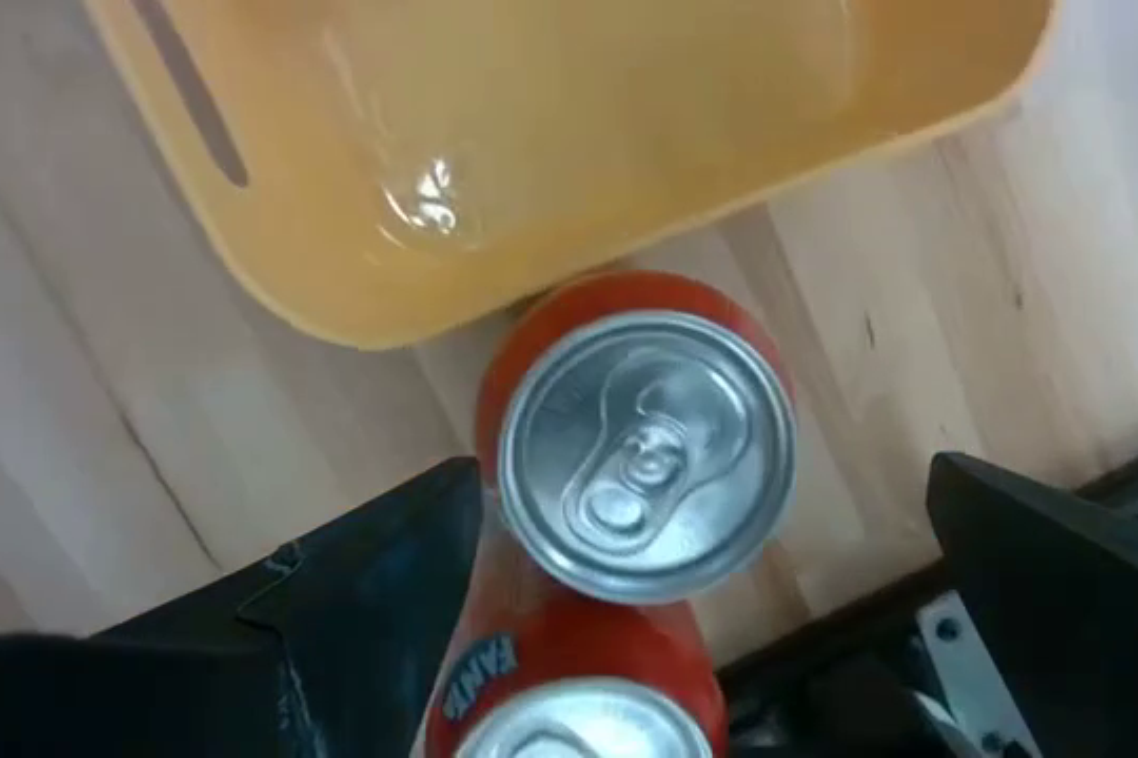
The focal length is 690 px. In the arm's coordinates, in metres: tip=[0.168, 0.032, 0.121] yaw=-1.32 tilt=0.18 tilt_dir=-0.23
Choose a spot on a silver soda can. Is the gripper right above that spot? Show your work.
Silver soda can: pixel (635, 401)
Where the gripper would land: (710, 462)
Offset right in the image: about -0.014 m
Offset up in the image: about 0.012 m
Image right, in the arm's axes = (cos(yaw), sin(yaw)) = (cos(-1.32), sin(-1.32)) = (0.248, -0.969)
Image up, in the arm's axes = (-sin(yaw), cos(yaw)) = (0.969, 0.248)
Move = offset right * image right + offset up * image up = -0.014 * (0.248, -0.969) + 0.012 * (0.969, 0.248) = (0.008, 0.017) m
Target = tip + move = (0.168, 0.032) + (0.008, 0.017) = (0.176, 0.049) m
Distance to move = sqrt(0.008^2 + 0.017^2) = 0.019 m
Lined up (within 0.02 m)? 0.019 < 0.02, so yes
